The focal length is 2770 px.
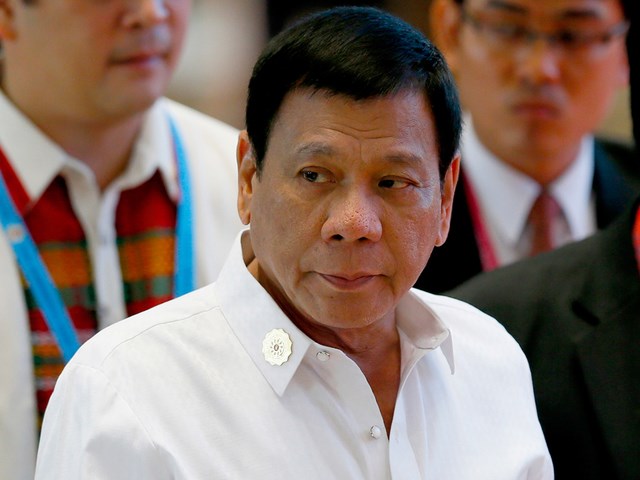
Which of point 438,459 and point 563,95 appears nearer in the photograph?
point 438,459

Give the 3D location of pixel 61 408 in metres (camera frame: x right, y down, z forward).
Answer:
(-0.39, 0.25, 4.16)

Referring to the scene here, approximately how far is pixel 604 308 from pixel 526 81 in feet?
7.02

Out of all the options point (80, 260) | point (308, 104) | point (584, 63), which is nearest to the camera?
point (308, 104)

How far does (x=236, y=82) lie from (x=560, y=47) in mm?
9006

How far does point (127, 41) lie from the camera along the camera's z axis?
6.68 metres

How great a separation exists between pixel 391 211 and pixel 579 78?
3770mm

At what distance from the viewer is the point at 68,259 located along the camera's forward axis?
6695mm

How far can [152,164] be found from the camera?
707 cm

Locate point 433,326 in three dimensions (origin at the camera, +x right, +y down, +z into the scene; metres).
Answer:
(0.19, 0.15, 4.73)

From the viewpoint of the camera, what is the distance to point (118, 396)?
410 cm

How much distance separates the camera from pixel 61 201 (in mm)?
6859

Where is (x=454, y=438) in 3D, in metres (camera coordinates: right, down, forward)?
(0.23, 0.33, 4.64)

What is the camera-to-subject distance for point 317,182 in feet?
13.9

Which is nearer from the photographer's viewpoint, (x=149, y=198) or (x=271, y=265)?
(x=271, y=265)

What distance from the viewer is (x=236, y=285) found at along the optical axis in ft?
14.8

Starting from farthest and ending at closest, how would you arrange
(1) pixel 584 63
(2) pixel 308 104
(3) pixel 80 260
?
(1) pixel 584 63 > (3) pixel 80 260 > (2) pixel 308 104

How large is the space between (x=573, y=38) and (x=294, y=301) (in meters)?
3.62

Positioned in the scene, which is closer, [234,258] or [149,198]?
[234,258]

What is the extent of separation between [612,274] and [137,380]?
2.00m

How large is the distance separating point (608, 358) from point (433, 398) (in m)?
1.04

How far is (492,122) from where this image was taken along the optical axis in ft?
26.5

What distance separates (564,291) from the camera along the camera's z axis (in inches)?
237
